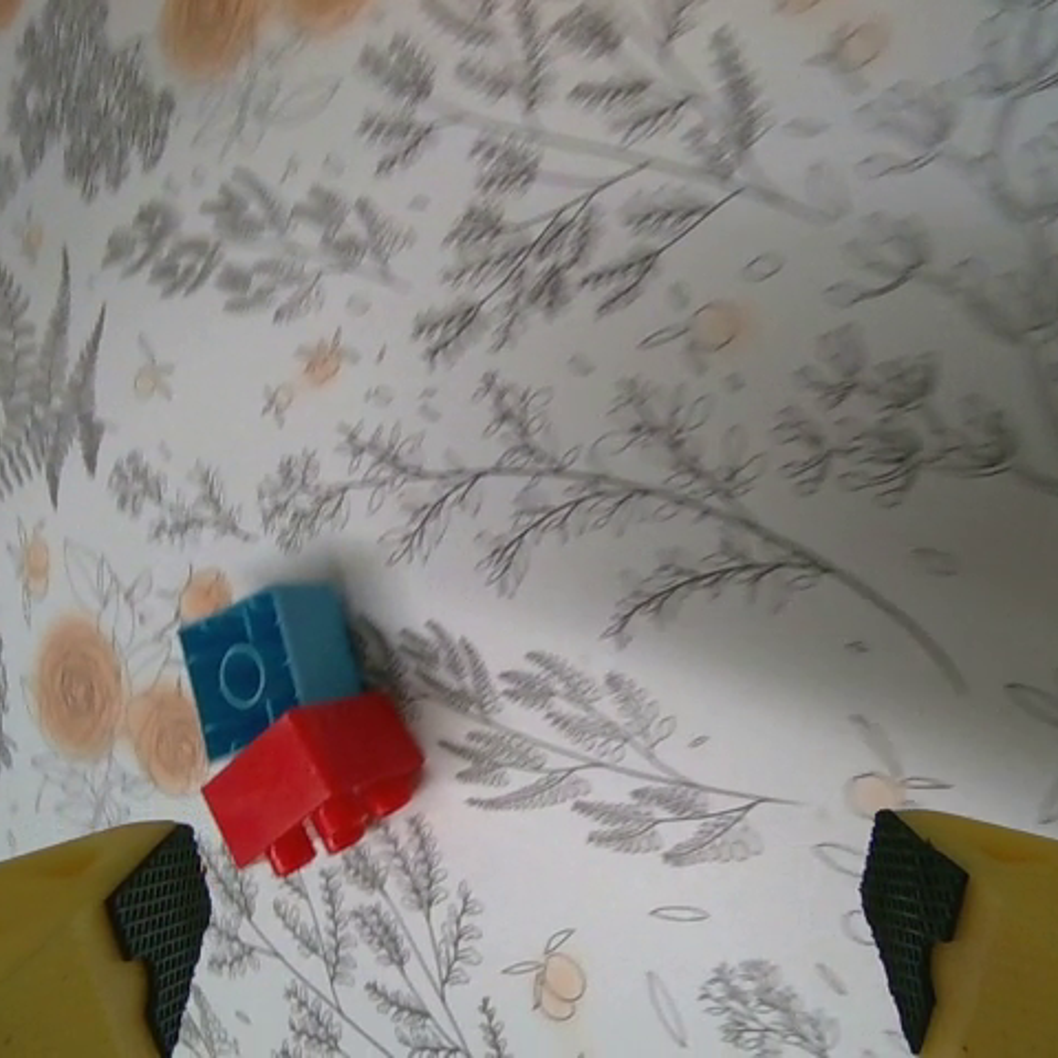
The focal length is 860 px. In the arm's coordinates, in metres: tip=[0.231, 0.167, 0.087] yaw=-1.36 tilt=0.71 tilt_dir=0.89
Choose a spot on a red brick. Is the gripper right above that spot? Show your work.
Red brick: at (314, 785)
Going straight down, the gripper lands at: (724, 750)
Offset right in the picture ≈ -0.072 m
Offset up in the picture ≈ -0.007 m
Picture right, in the arm's axes = (cos(yaw), sin(yaw)) = (cos(-1.36), sin(-1.36)) = (0.209, -0.978)
Picture up, in the arm's axes = (-sin(yaw), cos(yaw)) = (0.978, 0.209)
Move = offset right × picture right + offset up × picture up = -0.072 × (0.209, -0.978) + (-0.007) × (0.978, 0.209) = (-0.022, 0.069) m
Target = tip + move = (0.231, 0.167) + (-0.022, 0.069) = (0.209, 0.236) m
Distance to move = √((-0.022)² + 0.069²) = 0.072 m
Lined up (within 0.02 m)? 0.072 ≥ 0.02, so no
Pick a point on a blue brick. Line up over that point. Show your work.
Blue brick: at (270, 657)
Going straight down, the gripper lands at: (724, 750)
Offset right in the picture ≈ -0.091 m
Offset up in the picture ≈ 0.018 m
Picture right, in the arm's axes = (cos(yaw), sin(yaw)) = (cos(-1.36), sin(-1.36)) = (0.209, -0.978)
Picture up, in the arm's axes = (-sin(yaw), cos(yaw)) = (0.978, 0.209)
Move = offset right × picture right + offset up × picture up = -0.091 × (0.209, -0.978) + 0.018 × (0.978, 0.209) = (-0.001, 0.093) m
Target = tip + move = (0.231, 0.167) + (-0.001, 0.093) = (0.230, 0.260) m
Distance to move = √((-0.001)² + 0.093²) = 0.093 m
Lined up before moving (within 0.02 m)? 0.093 ≥ 0.02, so no
